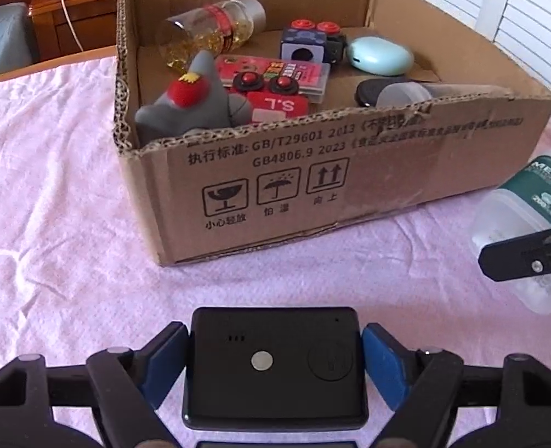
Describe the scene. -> A gripper holds a black rectangular object with rounded corners in front of an open cardboard box. The box contains assorted small items, including a grey toy-like figure with a red spot, a clear container and a pale blue oval object. A white and green object is partly visible at the right edge.
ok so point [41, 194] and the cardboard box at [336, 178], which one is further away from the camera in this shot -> Point [41, 194]
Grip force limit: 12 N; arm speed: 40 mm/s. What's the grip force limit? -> The grip force limit is 12 N.
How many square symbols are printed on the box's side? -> Three symbols
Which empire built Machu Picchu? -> The Inca Empire
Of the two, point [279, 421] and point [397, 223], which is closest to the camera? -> Point [279, 421]
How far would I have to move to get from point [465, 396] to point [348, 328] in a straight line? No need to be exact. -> 66 mm
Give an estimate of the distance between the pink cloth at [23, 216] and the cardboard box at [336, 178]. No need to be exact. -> 189 mm
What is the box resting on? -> It is resting on a wrinkled, pale pink cloth.
